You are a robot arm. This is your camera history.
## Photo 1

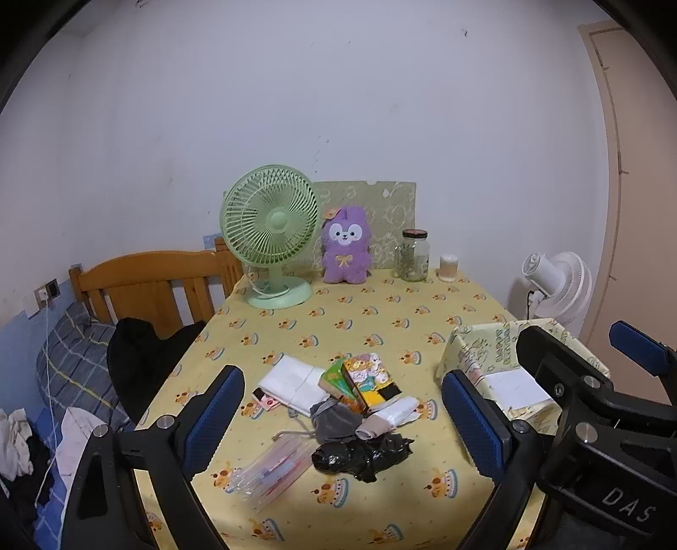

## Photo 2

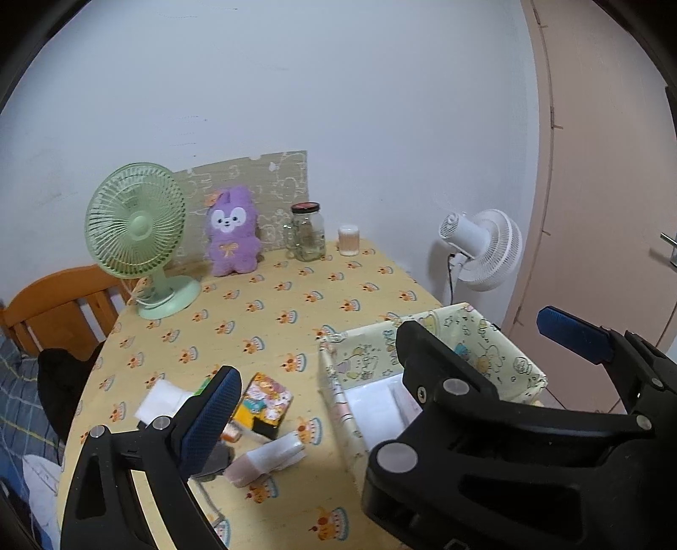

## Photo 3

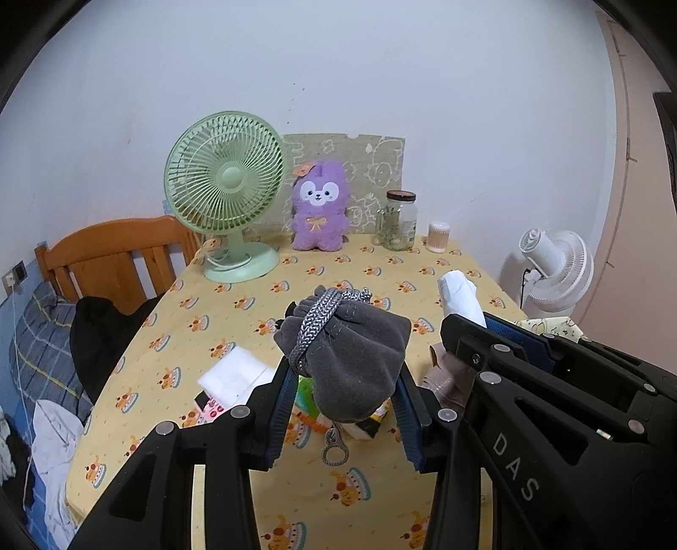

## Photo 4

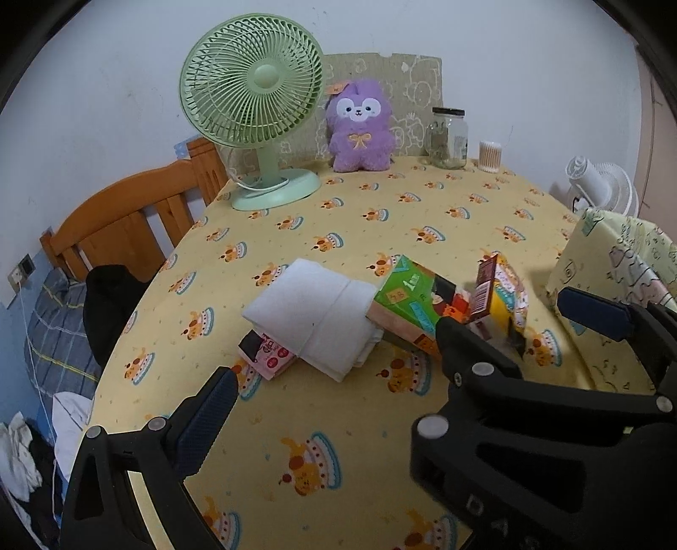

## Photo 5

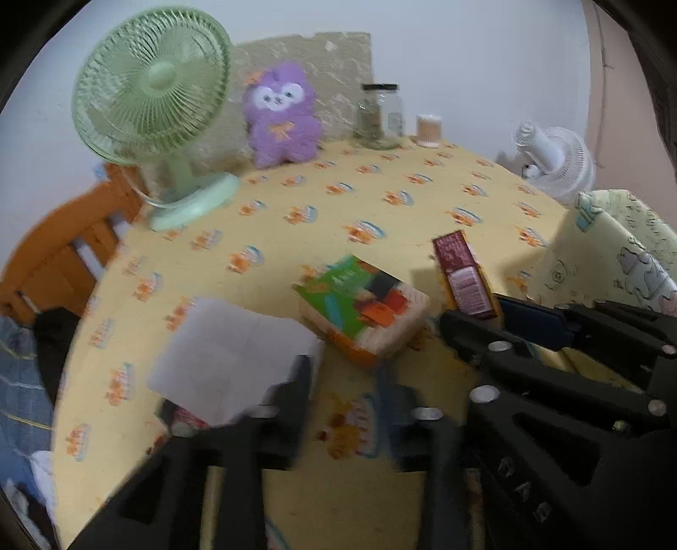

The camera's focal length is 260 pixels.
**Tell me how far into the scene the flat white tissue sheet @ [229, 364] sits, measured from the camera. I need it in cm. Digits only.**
12.5

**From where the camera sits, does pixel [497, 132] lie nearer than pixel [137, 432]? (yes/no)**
No

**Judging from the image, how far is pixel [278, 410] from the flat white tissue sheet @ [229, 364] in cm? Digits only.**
6.2

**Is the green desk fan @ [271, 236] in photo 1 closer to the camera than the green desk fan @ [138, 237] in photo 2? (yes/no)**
No

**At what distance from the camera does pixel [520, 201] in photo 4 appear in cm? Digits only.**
35.3

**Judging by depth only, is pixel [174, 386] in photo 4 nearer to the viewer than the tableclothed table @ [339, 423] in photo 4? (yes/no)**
No

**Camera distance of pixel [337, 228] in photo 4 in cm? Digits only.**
31.5

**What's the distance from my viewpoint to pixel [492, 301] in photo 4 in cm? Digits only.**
13.8

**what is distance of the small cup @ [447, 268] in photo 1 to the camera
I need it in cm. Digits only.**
70.8

